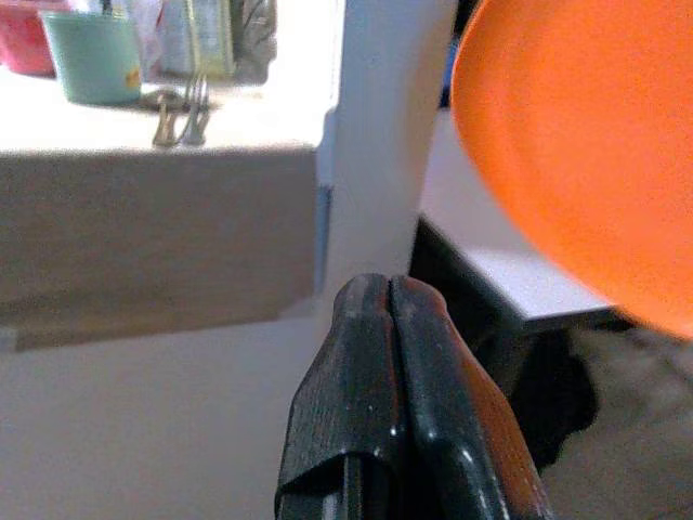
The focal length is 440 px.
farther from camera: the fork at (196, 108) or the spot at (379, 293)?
Probably the fork at (196, 108).

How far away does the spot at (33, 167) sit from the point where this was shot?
Close to 0.318 metres.

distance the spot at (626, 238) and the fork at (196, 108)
roughly 0.402 metres

